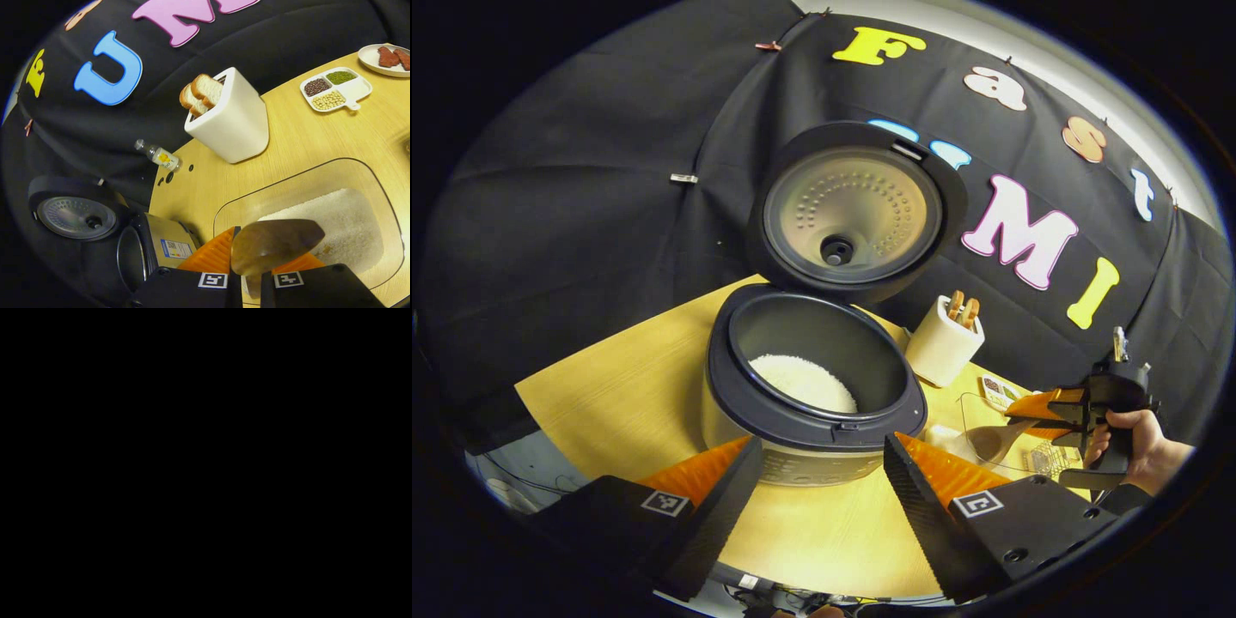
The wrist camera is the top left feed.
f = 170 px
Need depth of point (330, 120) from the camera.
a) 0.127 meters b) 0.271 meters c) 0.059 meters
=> b
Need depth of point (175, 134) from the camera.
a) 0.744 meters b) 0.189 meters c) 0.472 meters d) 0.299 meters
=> a
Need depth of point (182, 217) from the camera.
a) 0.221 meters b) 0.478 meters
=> b
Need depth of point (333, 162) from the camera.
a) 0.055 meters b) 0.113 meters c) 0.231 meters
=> c
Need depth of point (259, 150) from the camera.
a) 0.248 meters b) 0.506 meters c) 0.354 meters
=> c
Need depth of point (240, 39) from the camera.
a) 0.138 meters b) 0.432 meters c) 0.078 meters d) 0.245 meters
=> b
